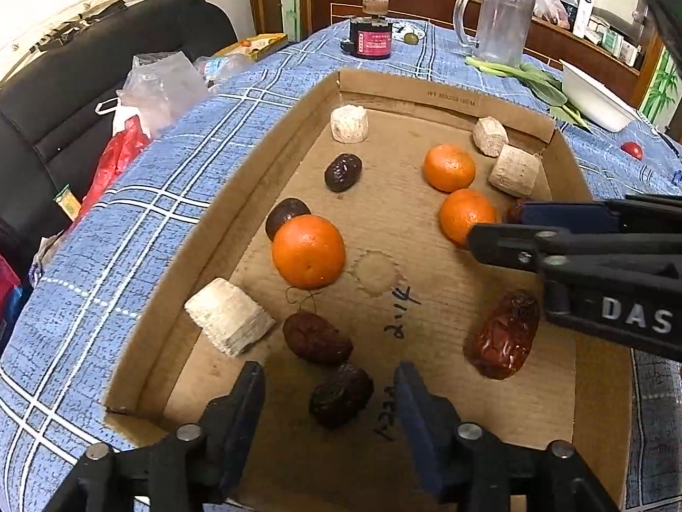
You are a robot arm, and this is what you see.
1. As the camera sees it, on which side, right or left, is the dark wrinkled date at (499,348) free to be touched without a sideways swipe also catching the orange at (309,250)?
right
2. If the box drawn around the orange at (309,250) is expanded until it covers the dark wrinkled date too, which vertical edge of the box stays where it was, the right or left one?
left
